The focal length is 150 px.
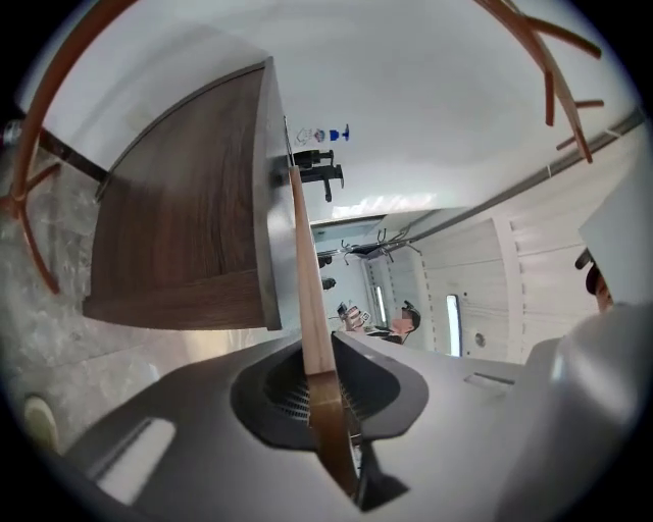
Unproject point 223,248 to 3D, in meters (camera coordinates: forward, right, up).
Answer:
(0.114, -0.083, 0.009)

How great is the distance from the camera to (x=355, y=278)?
5149 mm

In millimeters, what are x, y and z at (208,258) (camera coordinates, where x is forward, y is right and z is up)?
(115, -100, 1)

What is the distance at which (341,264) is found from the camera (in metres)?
5.003

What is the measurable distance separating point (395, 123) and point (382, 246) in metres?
1.040

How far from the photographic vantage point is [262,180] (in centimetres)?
11.1

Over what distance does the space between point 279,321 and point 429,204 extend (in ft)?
5.062

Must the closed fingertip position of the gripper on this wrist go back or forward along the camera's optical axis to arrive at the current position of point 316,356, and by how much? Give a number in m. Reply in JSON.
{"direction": "back", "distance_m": 0.025}

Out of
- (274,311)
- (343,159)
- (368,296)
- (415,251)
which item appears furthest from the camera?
(368,296)

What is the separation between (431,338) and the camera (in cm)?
274.6

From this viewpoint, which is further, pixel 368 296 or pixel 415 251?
pixel 368 296

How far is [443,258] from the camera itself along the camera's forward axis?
88.98 inches

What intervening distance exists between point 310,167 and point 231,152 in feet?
1.457

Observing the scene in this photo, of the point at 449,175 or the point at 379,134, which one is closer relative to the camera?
the point at 379,134

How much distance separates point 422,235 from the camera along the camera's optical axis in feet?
8.144

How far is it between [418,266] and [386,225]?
1.288m

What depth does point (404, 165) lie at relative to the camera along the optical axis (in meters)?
0.636

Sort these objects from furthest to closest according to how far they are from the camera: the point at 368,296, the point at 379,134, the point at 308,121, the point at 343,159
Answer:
the point at 368,296 → the point at 343,159 → the point at 379,134 → the point at 308,121

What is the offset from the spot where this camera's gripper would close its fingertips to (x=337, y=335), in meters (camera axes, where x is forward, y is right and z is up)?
(-0.014, 0.000, 0.003)

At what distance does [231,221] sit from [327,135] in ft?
1.276

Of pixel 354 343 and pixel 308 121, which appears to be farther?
pixel 308 121

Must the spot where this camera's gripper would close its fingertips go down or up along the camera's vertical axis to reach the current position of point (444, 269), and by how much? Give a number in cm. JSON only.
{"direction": "down", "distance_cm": 12.2}

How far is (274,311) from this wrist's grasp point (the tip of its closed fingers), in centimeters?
4.8

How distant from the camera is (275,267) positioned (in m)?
0.119

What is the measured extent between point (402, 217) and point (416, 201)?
1140 mm

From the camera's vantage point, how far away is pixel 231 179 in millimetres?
115

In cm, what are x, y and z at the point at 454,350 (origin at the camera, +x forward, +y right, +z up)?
(175.9, 199.0, -140.1)
